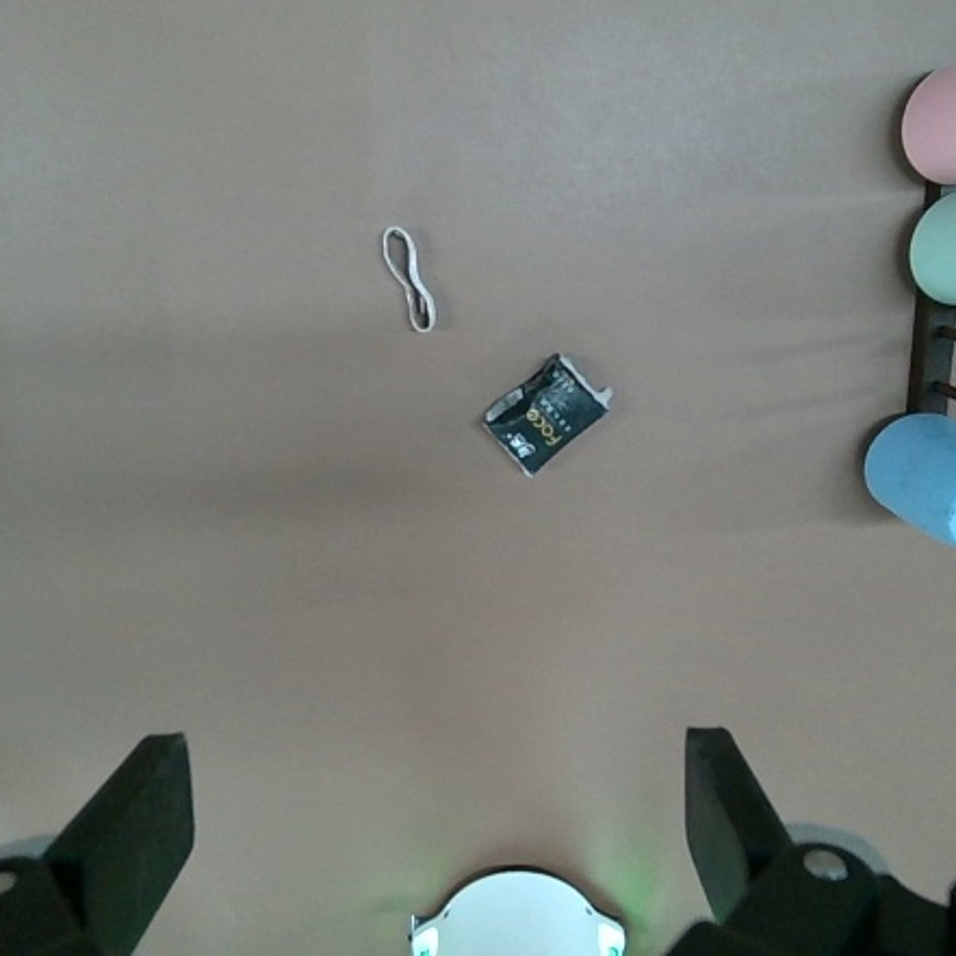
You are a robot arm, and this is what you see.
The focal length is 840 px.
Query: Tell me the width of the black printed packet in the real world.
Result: It's about 5.4 cm across.
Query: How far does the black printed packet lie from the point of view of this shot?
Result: I'd estimate 60.7 cm.
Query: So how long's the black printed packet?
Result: I'd say 7.7 cm.
